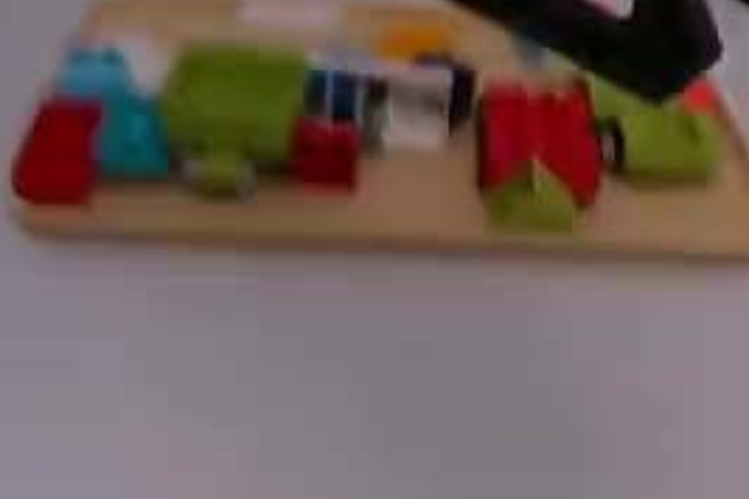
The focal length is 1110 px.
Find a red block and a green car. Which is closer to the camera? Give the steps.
Red block: at (54, 163), depth: about 50.2 cm
Green car: at (655, 144), depth: about 58.3 cm
Depths: 50.2 < 58.3
Answer: red block
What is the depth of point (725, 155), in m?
0.622
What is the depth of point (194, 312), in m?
0.461
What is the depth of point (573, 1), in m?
0.177
